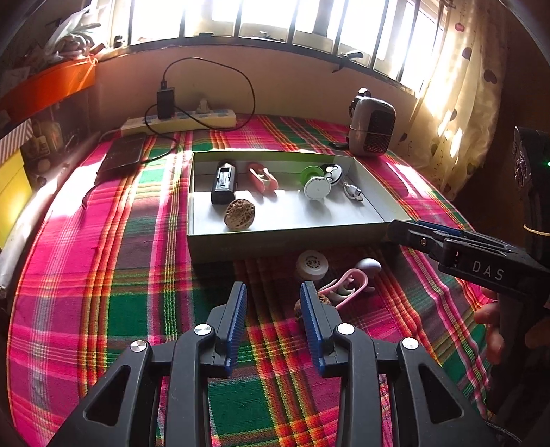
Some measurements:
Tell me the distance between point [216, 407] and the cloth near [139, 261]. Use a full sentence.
The actual distance between point [216, 407] and the cloth near [139, 261] is close to 139 mm.
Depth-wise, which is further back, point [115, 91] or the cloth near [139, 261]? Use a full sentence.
Of point [115, 91] and the cloth near [139, 261], the one with the larger depth is point [115, 91].
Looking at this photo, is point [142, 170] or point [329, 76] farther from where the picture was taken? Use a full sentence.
Ranking point [142, 170] and point [329, 76] by depth, the farther comes out as point [329, 76].
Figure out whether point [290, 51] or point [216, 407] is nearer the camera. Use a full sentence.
Comparing how far point [216, 407] and point [290, 51] are from the camera, the nearer is point [216, 407].
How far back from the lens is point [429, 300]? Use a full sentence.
The estimated depth of point [429, 300] from the camera is 181 mm.
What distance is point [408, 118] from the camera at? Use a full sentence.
Relative to the camera, point [408, 118] sits at a depth of 664 mm.
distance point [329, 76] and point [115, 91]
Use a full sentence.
The actual distance between point [329, 76] and point [115, 91] is close to 586 mm.
